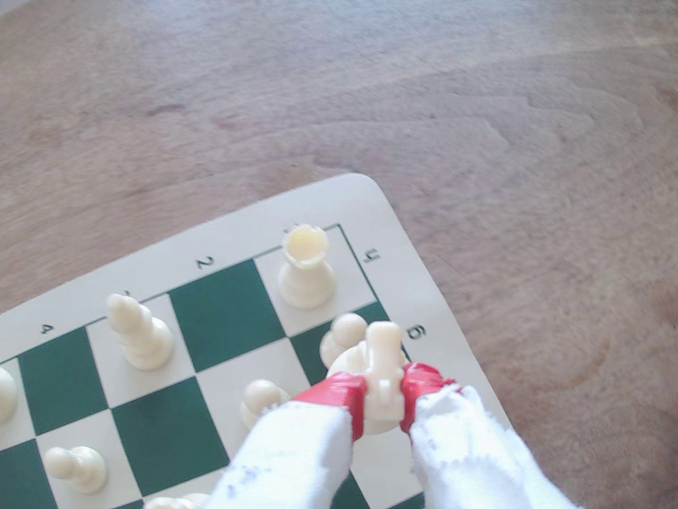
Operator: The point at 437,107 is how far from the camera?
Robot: 27.7 cm.
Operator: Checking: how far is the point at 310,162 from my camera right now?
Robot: 25.8 cm.
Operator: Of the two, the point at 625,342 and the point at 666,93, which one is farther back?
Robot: The point at 666,93.
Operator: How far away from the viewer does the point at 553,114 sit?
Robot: 27.9 cm.
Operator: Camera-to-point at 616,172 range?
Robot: 26.2 cm.
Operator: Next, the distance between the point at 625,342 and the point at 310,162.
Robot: 16.1 cm.
